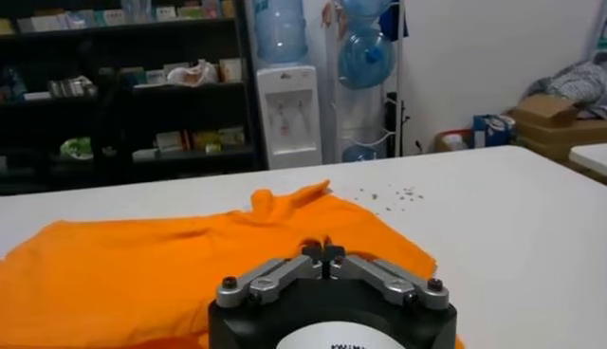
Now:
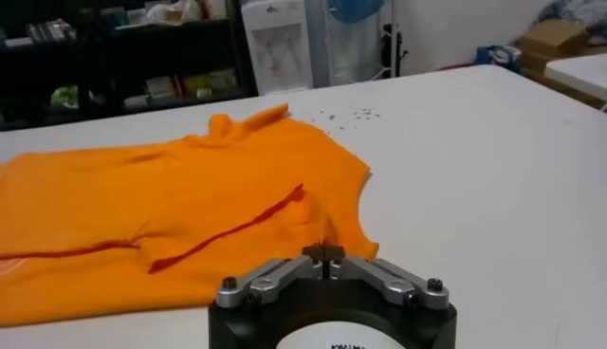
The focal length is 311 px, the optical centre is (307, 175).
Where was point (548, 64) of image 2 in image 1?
[573, 149]
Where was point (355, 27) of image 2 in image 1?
[360, 94]
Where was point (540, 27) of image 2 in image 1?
[530, 101]
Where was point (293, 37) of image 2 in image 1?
[304, 102]
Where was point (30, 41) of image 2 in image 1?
[49, 95]
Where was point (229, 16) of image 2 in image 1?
[244, 80]
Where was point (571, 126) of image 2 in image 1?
out of view
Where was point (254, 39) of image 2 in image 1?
[267, 102]
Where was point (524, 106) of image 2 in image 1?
[565, 193]
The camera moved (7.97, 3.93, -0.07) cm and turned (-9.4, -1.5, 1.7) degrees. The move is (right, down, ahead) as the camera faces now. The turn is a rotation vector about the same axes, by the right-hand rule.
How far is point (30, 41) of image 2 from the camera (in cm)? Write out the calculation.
Match in image 1: (49, 95)
Lens distortion: small
Without the rotation = (49, 95) rotated by (9.4, 1.5, -1.7) degrees = (46, 48)
Shift in x = 46 - 30 = 16 px
Pixels from centre = 46 - 307 = -261 px
Depth = (focal length * move right - pixels from centre * move ahead) / shift = (311 * 7.97 - (-261) * (-0.07)) / 16 = (2478.67 - 18.27) / 16 = 2460.4 / 16 = 153.8 cm
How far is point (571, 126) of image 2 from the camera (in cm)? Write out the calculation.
Match in image 1: out of view, so can't triangulate
Depth by eye: about 37.1 cm
